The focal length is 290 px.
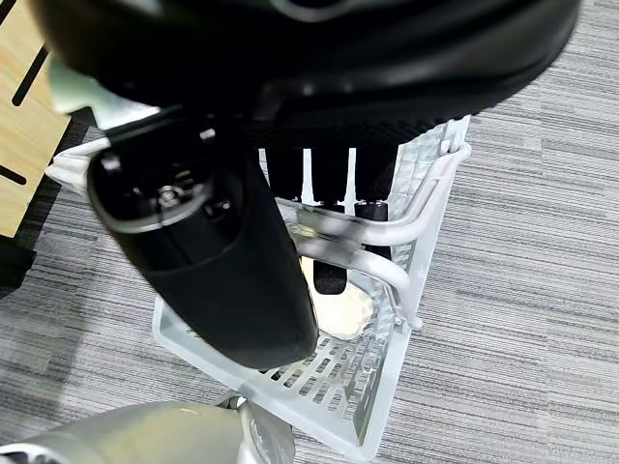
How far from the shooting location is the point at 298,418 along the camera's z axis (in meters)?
0.272

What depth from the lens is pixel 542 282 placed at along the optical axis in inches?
24.48

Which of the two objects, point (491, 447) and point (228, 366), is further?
point (491, 447)

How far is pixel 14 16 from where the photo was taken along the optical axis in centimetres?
51.1

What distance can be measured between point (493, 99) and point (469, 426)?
673 mm

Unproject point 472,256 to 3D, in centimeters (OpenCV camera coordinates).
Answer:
(35.6, 3.3, 64.1)

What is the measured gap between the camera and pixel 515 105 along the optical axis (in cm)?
74.9

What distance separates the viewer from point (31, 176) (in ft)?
1.991

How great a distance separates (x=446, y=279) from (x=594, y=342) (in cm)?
30.8

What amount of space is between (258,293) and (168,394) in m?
0.645

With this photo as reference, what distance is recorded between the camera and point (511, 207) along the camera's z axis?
672mm

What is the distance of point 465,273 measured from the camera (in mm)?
631

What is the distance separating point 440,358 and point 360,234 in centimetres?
58.4

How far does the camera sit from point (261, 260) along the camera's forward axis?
0.213ft

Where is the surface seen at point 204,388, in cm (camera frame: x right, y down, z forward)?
(-20.9, 29.1, 58.0)

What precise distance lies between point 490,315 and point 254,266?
0.680 metres

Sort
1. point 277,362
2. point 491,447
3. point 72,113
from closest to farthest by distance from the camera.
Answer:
point 72,113 < point 277,362 < point 491,447

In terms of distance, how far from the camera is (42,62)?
1.907ft

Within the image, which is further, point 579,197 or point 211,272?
point 579,197

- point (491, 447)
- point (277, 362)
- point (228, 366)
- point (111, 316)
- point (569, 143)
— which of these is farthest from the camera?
point (569, 143)

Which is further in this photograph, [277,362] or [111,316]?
[111,316]

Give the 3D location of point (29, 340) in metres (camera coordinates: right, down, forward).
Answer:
(-0.591, 0.210, 0.610)

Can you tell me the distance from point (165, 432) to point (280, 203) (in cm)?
9.4
